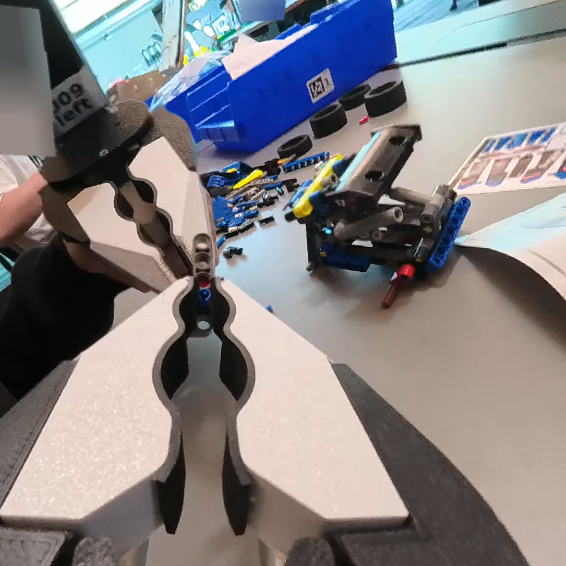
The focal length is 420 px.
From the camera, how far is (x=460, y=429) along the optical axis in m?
0.178

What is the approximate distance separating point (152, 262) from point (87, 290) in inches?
6.51

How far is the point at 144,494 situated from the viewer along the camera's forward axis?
63 millimetres

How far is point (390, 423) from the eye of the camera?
8.3cm

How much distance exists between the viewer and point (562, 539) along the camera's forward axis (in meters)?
0.138

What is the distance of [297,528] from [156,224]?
17.4 cm

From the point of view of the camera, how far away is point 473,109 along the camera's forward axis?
438mm

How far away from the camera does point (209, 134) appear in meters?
0.733

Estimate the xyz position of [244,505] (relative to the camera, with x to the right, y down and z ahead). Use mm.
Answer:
(-7, 39, 70)

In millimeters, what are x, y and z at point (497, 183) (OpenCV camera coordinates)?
(135, -62, 316)

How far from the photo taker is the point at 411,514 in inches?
2.62

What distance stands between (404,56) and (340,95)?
0.366 ft

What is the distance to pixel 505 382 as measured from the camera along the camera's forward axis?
189mm

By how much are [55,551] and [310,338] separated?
211 millimetres

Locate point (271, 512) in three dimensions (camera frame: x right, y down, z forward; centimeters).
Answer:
(-0.2, 3.8, 6.7)

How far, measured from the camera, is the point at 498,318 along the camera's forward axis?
219 mm
